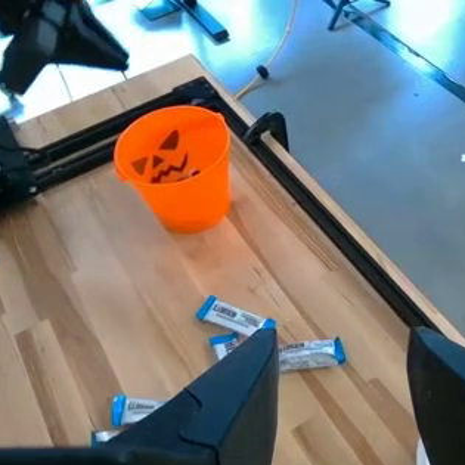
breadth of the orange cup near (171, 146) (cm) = 14
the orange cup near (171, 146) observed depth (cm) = 68
